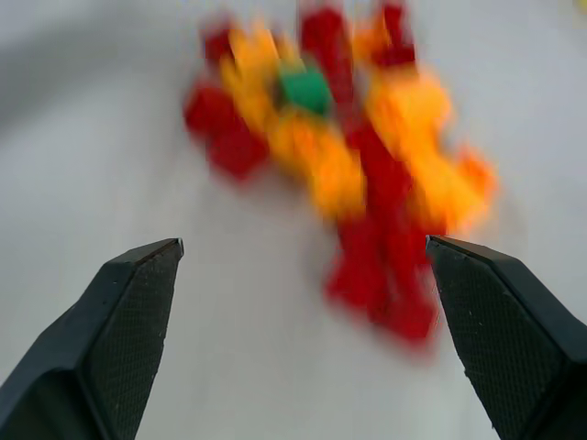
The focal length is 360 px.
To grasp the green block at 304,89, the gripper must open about 3.1 cm.
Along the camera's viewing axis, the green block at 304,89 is 22.4 cm out.
